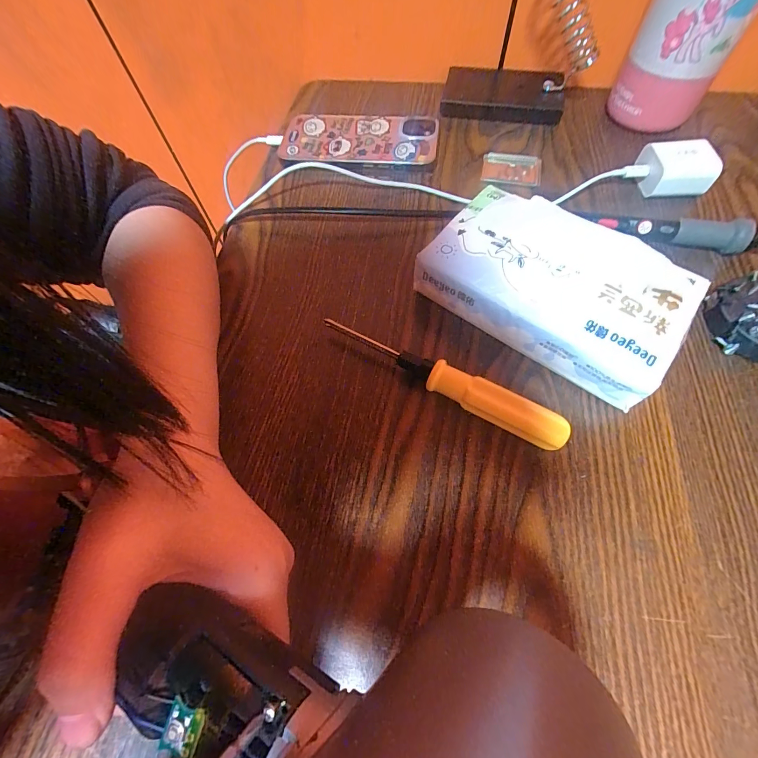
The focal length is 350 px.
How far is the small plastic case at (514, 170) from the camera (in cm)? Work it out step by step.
Opposite edges: (482, 167), (541, 173)
Actual size parallel to the image plane ≈ 5.0 cm
Size in the image = √((541 − 482)² + (173 − 167)²) = 59 px
Depth = focal length × actual size ÷ size in the image = 350 × 5.0 ÷ 59 = 29.7 cm
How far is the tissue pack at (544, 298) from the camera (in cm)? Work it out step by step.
Opposite edges: (446, 225), (676, 357)
Actual size parallel to the image plane ≈ 16.6 cm
Size in the image = √((676 − 446)² + (357 − 225)²) = 265 px
Depth = focal length × actual size ÷ size in the image = 350 × 16.6 ÷ 265 = 21.9 cm
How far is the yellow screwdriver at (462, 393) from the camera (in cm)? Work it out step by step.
Opposite edges: (325, 318), (567, 441)
Actual size parallel to the image plane ≈ 16.4 cm
Size in the image = √((567 − 325)² + (441 − 318)²) = 271 px
Depth = focal length × actual size ÷ size in the image = 350 × 16.4 ÷ 271 = 21.2 cm
